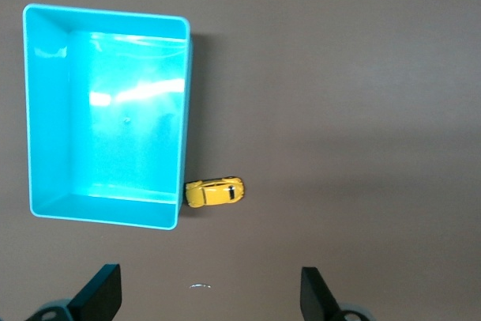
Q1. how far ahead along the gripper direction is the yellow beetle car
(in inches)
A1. 15.2 inches

